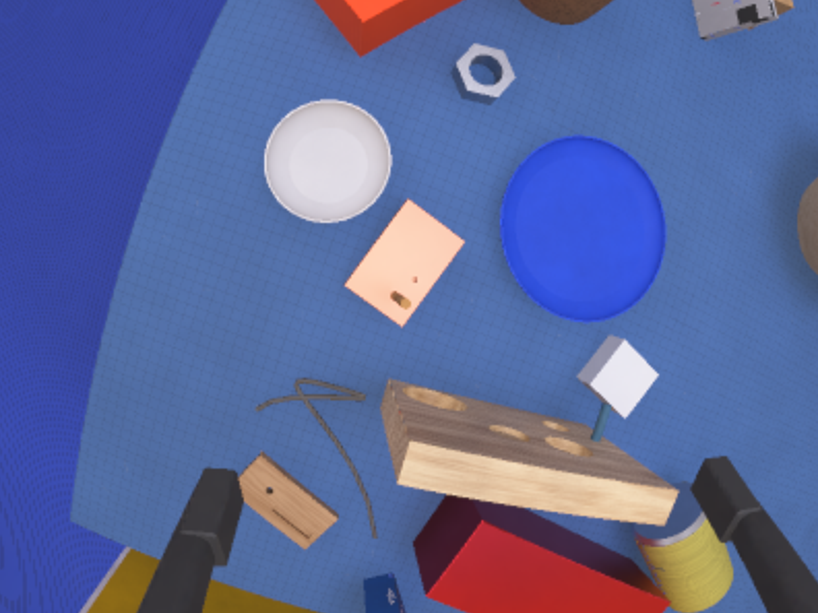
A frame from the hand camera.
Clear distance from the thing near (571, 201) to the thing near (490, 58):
46mm
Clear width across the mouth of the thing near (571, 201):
139mm
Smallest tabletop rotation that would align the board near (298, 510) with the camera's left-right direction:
44°
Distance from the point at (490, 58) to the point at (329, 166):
142mm
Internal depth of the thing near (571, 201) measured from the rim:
11mm
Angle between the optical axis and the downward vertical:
8°
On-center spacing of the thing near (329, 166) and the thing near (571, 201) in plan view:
196mm
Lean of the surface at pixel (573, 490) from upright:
90°
